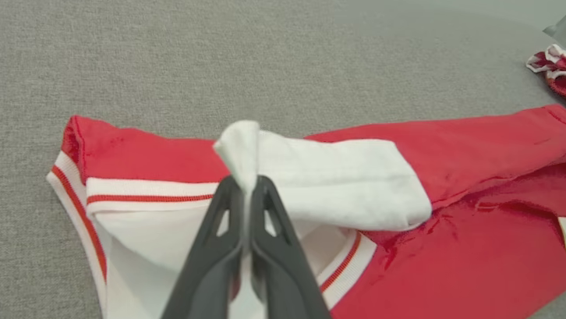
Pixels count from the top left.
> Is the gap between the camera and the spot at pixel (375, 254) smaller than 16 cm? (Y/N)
N
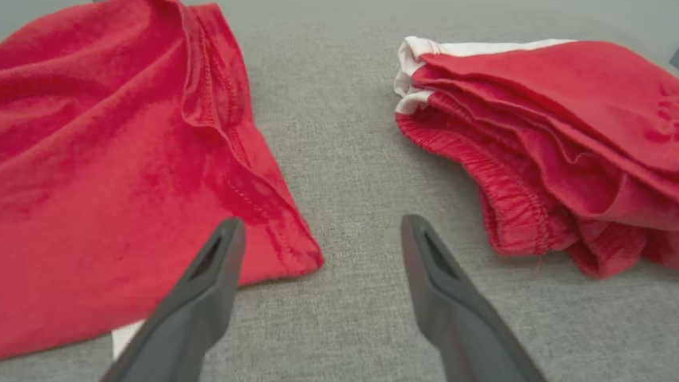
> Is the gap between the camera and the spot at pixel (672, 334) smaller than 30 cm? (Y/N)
Y
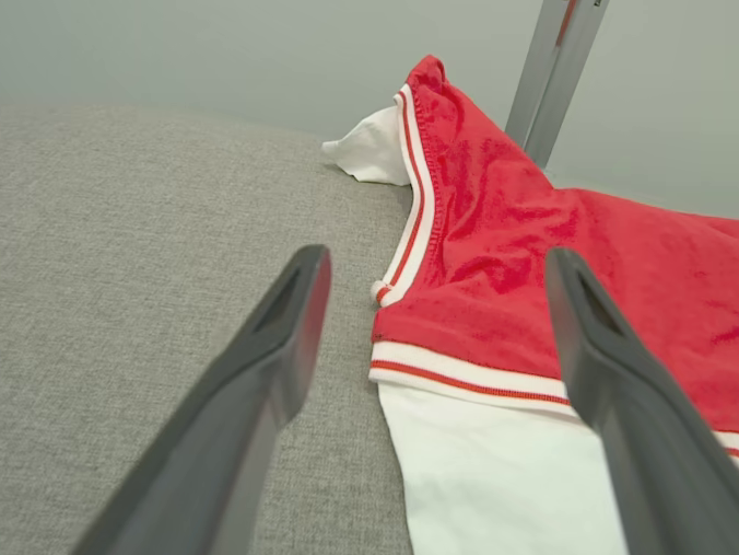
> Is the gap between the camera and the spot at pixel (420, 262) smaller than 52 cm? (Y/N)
Y
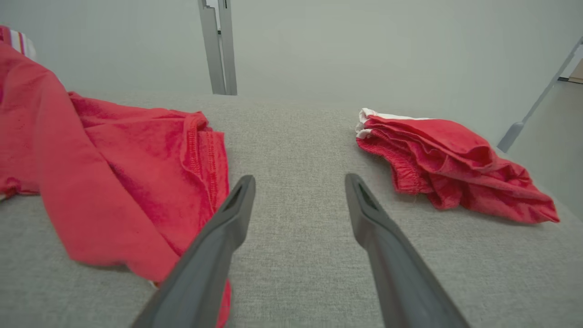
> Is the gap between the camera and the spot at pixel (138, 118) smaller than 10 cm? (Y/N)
N
